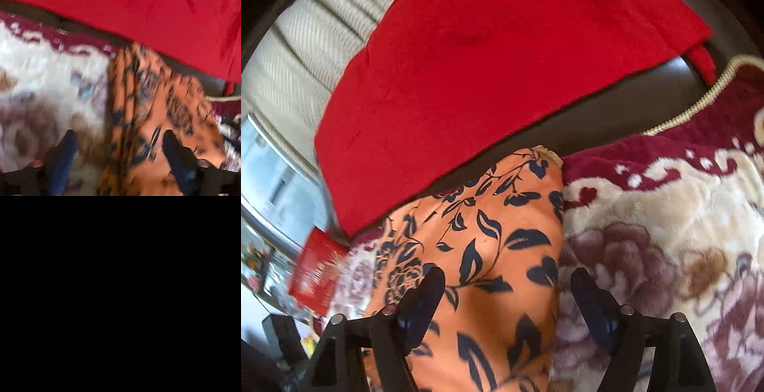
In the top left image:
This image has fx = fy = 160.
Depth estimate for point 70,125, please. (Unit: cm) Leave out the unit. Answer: 19.6
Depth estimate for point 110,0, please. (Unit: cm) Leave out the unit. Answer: 33.5
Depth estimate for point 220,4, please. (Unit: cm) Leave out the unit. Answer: 40.9
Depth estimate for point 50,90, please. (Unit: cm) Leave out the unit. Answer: 21.1
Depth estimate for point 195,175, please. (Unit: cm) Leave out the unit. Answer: 7.3
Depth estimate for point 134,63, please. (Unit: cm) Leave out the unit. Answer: 24.2
